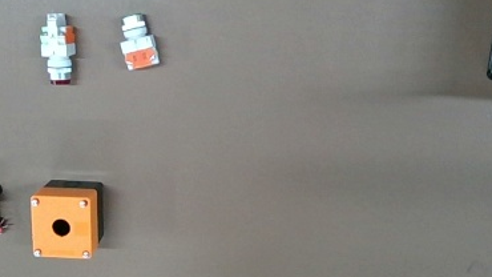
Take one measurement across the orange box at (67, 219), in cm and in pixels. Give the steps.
Actual size ≈ 8.1 cm
Edge pixels: (32, 219), (101, 219)
Apparent size = 101 - 32 = 69 px
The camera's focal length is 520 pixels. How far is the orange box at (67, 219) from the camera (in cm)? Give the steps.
Distance = focal length × actual size / apparent size = 520 × 8.1 / 69 = 61.0 cm
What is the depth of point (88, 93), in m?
0.64
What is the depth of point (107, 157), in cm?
66.0
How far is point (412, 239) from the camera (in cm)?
66.9
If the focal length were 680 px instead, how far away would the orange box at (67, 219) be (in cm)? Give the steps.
Distance = focal length × actual size / apparent size = 680 × 8.1 / 69 = 79.8 cm
